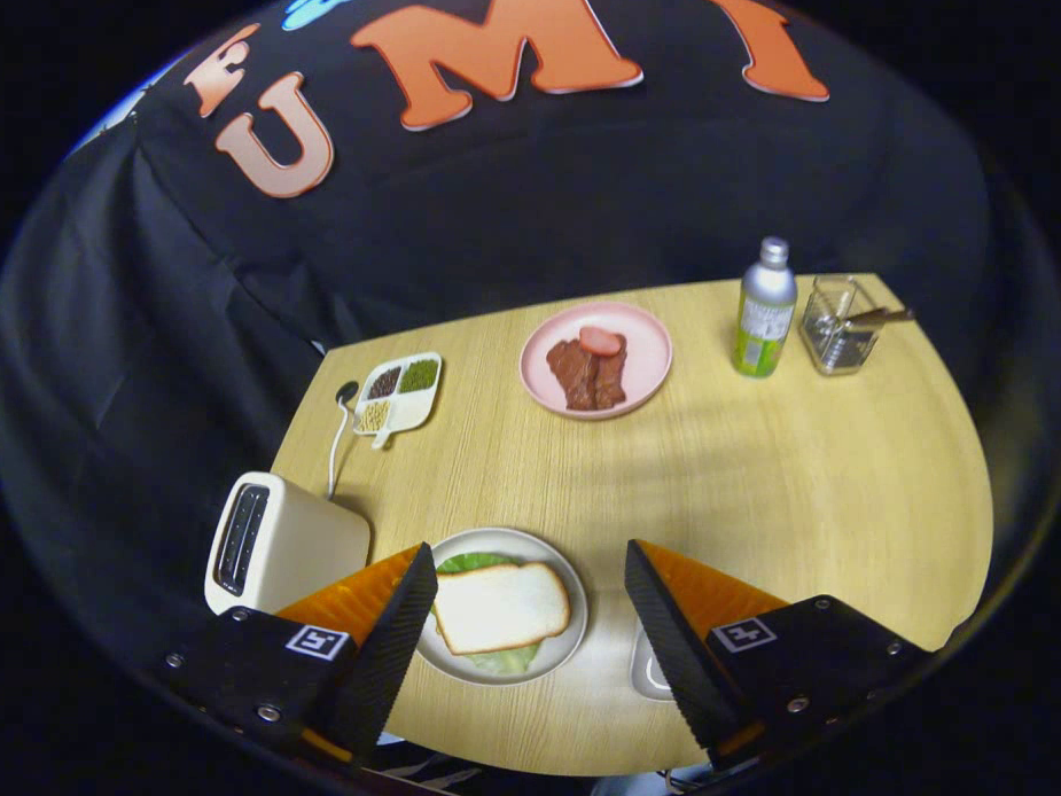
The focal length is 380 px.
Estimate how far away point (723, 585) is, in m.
0.095
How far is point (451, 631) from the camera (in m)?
0.311
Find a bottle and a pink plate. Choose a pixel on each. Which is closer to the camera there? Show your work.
Bottle: pixel (771, 294), depth ≈ 30.5 cm
Pink plate: pixel (613, 317), depth ≈ 56.4 cm
Depths: 30.5 < 56.4
Closer: bottle
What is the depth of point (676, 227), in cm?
54.0
